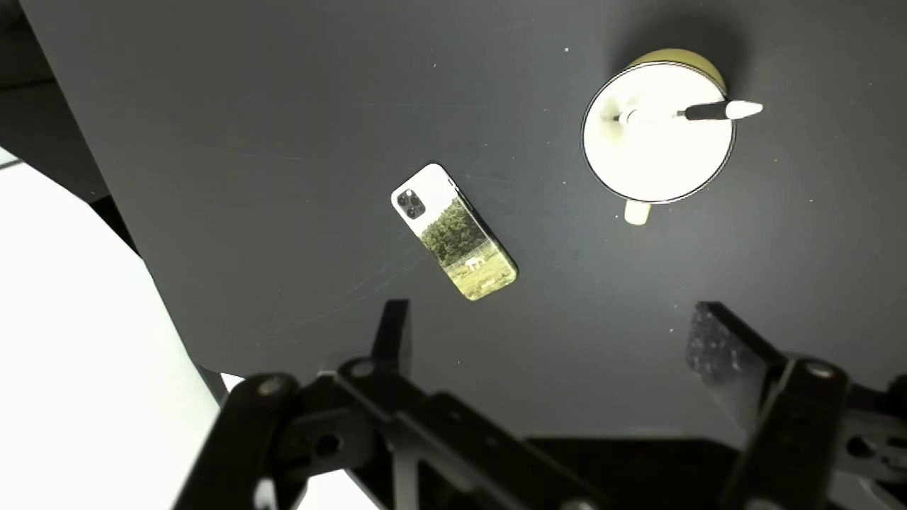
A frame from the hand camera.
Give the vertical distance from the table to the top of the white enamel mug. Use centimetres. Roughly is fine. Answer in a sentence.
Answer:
Measured up from the table, the highest point of the white enamel mug is at 9cm.
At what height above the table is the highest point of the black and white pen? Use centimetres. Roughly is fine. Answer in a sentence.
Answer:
Measured up from the table, the highest point of the black and white pen is at 11cm.
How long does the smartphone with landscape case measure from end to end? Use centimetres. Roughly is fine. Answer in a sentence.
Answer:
In real life, the smartphone with landscape case is about 15cm long.
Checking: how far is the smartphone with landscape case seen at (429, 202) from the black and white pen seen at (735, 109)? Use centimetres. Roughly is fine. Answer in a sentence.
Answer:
The distance separating the smartphone with landscape case seen at (429, 202) and the black and white pen seen at (735, 109) is roughly 31cm.
